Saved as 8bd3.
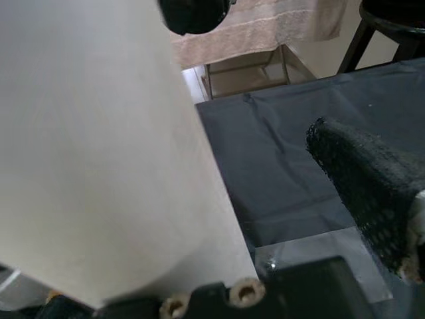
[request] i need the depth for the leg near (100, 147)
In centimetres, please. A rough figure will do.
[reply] about 5 cm
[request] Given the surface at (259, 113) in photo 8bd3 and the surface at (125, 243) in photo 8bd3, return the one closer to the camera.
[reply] the surface at (125, 243) in photo 8bd3
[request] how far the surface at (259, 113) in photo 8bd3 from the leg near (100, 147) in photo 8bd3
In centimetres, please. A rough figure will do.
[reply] about 30 cm
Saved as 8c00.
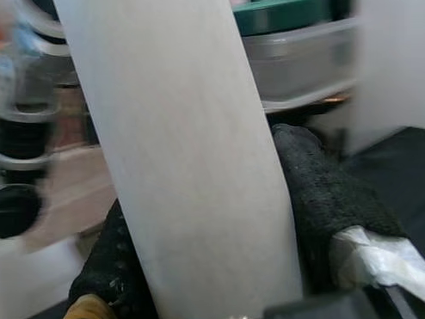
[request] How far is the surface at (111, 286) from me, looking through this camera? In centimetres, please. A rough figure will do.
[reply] about 6 cm
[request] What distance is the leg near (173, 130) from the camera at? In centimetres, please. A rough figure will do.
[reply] about 6 cm
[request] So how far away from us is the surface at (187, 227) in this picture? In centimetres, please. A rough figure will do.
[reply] about 6 cm
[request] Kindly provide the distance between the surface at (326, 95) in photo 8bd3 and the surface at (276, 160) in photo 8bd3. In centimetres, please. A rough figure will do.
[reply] about 17 cm
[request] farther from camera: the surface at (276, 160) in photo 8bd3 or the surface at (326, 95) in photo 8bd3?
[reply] the surface at (326, 95) in photo 8bd3
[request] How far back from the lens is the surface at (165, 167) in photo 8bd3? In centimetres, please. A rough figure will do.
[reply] about 6 cm
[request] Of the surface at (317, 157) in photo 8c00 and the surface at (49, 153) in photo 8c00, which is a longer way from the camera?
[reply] the surface at (49, 153) in photo 8c00
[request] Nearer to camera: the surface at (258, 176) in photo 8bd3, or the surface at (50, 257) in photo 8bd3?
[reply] the surface at (50, 257) in photo 8bd3
